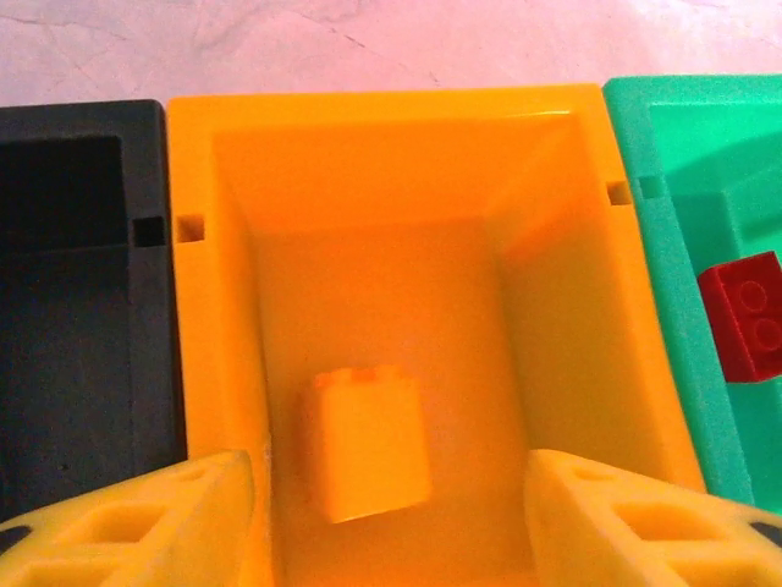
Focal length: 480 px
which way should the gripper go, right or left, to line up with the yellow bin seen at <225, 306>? left
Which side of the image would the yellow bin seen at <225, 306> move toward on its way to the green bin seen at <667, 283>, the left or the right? right
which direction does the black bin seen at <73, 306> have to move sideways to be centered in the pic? right
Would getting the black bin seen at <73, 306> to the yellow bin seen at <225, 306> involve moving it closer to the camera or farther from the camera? closer
